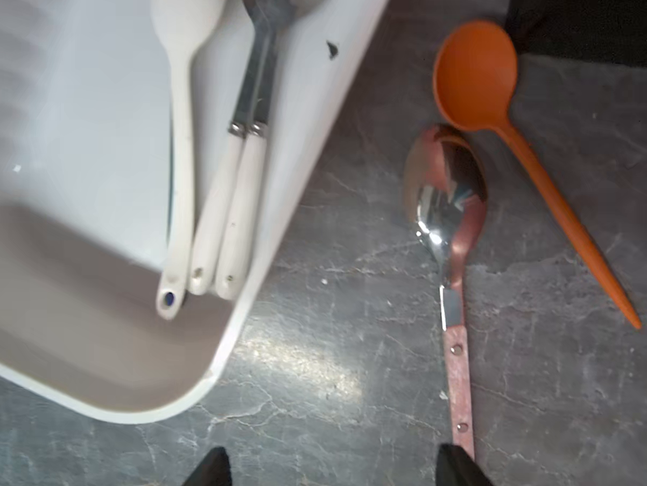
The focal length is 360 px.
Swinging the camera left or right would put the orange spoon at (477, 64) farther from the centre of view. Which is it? Left
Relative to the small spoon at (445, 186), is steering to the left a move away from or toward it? Away from
